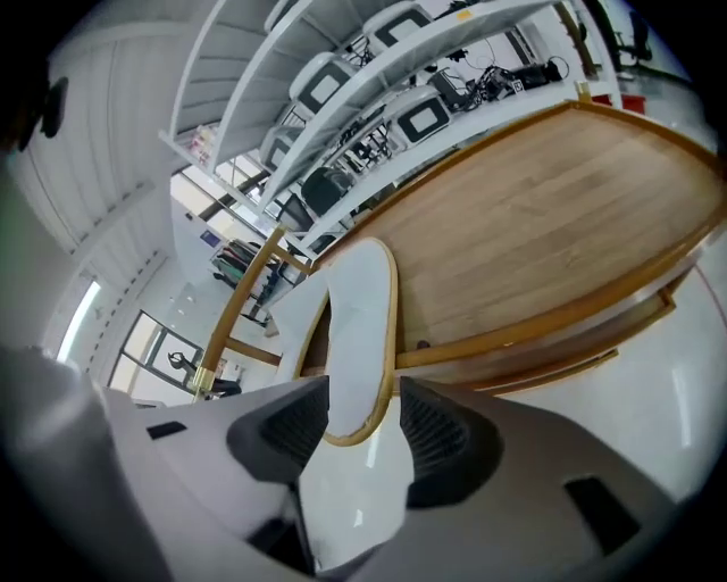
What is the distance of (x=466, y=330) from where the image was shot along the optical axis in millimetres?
108

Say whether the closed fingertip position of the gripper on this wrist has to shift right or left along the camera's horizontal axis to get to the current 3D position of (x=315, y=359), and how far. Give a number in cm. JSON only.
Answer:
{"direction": "left", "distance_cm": 5.2}

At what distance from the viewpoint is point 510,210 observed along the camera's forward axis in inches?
4.64

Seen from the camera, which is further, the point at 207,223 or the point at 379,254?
the point at 207,223

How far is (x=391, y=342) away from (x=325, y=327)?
12.1cm

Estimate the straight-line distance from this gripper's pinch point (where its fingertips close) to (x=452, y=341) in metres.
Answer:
0.074

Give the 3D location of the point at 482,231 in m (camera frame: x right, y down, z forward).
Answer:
(0.111, -0.059, 0.134)

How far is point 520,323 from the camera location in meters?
0.077

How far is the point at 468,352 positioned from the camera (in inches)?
3.68

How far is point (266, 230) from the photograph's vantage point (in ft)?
14.726

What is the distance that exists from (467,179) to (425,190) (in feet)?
0.232

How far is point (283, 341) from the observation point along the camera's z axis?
249 millimetres

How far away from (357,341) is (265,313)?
4088 mm

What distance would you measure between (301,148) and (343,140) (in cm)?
164.7

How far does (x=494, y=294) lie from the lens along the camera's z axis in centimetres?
10.3

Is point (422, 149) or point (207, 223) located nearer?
point (422, 149)

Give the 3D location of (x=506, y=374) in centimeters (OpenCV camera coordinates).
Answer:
(8.2, 4.5, 7.5)

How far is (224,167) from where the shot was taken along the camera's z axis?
381.1 cm

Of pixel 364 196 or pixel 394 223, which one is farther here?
pixel 364 196

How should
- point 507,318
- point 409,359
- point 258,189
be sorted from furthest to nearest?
point 258,189, point 409,359, point 507,318

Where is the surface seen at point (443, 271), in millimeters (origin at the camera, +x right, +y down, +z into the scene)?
(75, -22, 148)

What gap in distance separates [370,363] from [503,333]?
9.9 cm

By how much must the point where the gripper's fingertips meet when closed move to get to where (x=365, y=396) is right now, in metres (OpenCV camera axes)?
(0.010, 0.024, 0.014)

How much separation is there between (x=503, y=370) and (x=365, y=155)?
6.214 m

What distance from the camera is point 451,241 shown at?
0.156 metres

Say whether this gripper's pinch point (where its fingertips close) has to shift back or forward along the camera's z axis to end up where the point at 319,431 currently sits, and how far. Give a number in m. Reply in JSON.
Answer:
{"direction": "back", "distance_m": 0.022}

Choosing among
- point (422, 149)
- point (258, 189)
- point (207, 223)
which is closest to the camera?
point (422, 149)
